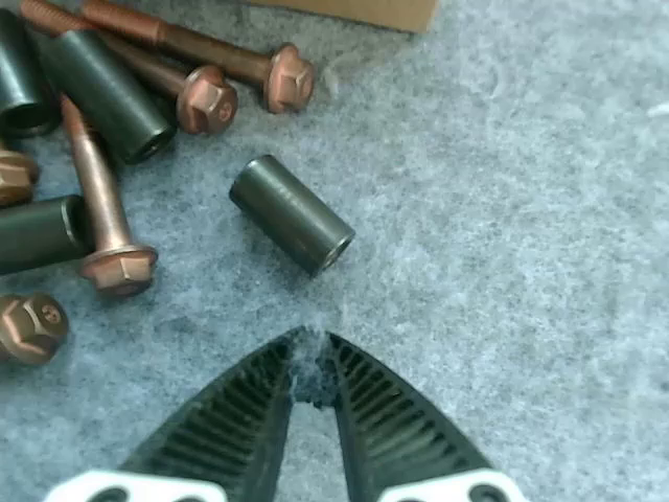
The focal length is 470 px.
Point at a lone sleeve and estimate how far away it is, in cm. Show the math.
Position in the image: (290, 215)
Endpoints: (242, 169), (337, 257)
Span in pixels = sqrt((337 - 242)^2 + (257 - 169)^2) = 129 px
Actual span ≈ 3.5 cm
Depth = focal length * actual span / span in pixels = 470 * 3.5 / 129 = 12.8 cm
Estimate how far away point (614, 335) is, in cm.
14.1
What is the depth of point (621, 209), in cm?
14.7
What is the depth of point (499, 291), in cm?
14.2
